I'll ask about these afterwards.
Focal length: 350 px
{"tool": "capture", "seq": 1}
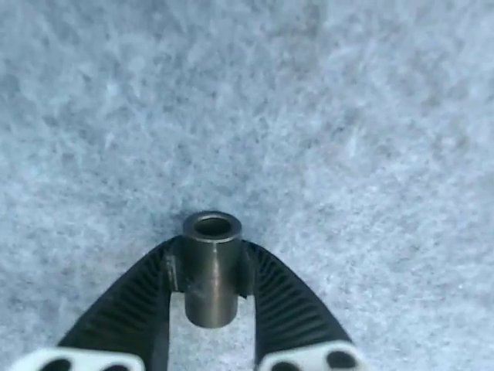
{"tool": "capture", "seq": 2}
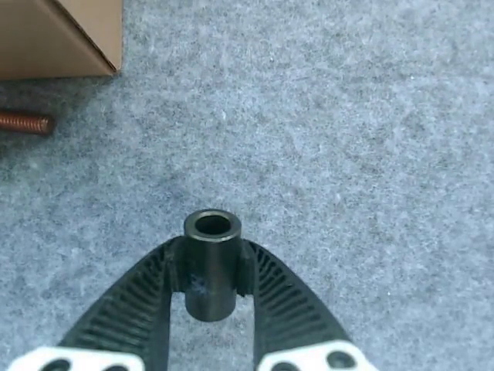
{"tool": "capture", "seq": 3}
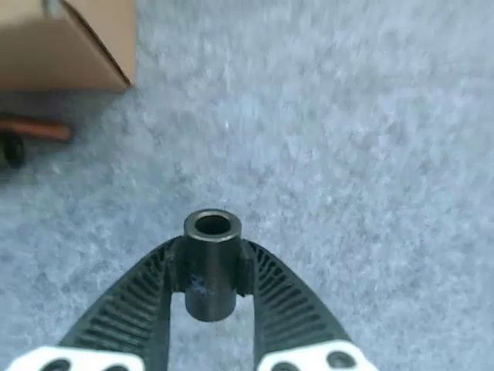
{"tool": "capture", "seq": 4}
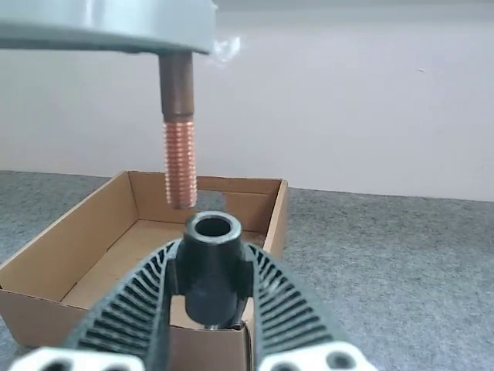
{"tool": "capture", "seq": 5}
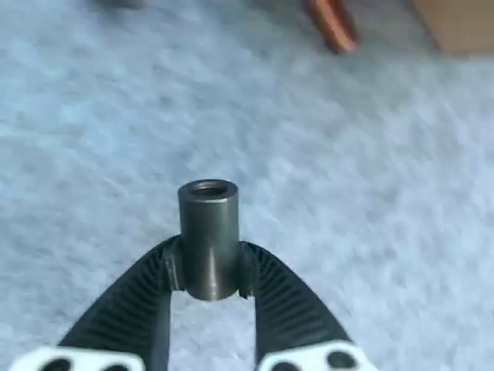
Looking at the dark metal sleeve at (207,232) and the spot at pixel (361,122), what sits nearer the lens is the dark metal sleeve at (207,232).
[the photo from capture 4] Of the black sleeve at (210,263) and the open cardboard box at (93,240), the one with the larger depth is the open cardboard box.
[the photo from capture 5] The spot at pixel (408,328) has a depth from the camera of 15.7 cm.
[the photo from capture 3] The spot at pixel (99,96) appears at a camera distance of 18.2 cm.
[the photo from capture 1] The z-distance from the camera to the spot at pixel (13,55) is 9.4 cm.
